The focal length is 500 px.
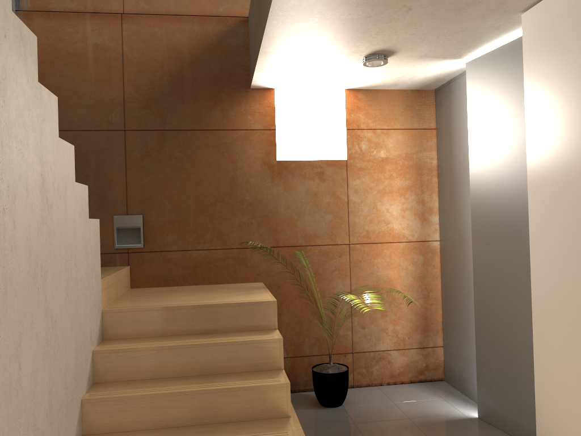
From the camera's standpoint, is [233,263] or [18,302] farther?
[233,263]

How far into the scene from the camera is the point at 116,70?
4.00 meters

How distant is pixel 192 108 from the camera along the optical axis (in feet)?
13.4

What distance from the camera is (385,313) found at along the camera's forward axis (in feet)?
14.1

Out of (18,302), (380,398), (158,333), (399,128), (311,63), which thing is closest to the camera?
(18,302)

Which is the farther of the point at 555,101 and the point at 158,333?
the point at 158,333

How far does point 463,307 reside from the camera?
397cm

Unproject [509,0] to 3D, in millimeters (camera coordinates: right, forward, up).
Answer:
(1137, 2609, 1128)

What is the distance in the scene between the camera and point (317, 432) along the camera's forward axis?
11.0 ft

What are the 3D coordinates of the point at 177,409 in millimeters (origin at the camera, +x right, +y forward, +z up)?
(-575, 2567, -974)

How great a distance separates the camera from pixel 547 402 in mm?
2643

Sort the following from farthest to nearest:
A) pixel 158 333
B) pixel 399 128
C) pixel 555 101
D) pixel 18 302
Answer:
pixel 399 128 > pixel 158 333 > pixel 555 101 > pixel 18 302

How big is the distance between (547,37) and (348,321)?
2590 millimetres

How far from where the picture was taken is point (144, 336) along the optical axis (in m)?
3.03

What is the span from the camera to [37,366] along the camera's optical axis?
6.30ft

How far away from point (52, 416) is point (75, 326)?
469 mm

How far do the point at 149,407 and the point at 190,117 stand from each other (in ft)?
7.67

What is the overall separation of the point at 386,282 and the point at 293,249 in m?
0.86

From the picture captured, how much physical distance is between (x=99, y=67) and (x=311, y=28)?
76.7 inches

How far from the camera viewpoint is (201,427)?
2548 mm

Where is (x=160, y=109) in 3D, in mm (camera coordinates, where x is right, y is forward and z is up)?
(-1045, 4040, 868)

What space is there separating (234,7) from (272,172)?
56.6 inches

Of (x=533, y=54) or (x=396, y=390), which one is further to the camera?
(x=396, y=390)
